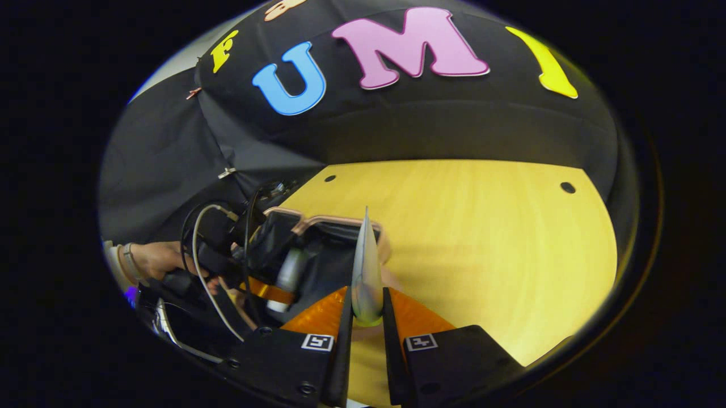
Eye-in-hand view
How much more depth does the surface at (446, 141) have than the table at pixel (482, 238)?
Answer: 194 mm
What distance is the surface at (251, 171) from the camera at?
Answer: 777 mm
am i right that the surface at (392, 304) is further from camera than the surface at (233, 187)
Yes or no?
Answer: no
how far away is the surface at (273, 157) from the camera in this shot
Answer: 777 mm
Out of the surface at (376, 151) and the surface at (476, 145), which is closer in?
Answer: the surface at (476, 145)
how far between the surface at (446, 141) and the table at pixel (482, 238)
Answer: 369 mm
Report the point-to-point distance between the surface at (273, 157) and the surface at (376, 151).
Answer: 510 mm
